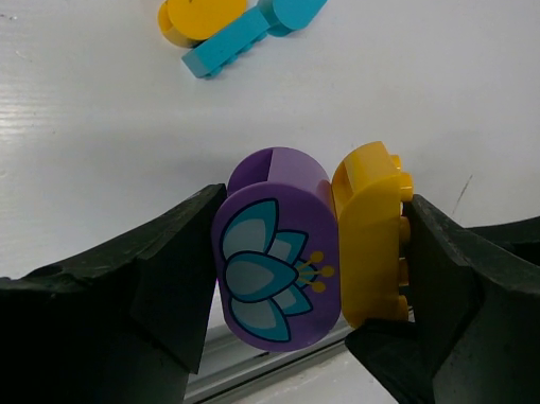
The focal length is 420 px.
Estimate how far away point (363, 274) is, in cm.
13.1
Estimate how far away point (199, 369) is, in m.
0.34
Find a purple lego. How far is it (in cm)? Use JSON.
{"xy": [275, 226], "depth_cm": 12.3}
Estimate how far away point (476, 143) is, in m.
0.53
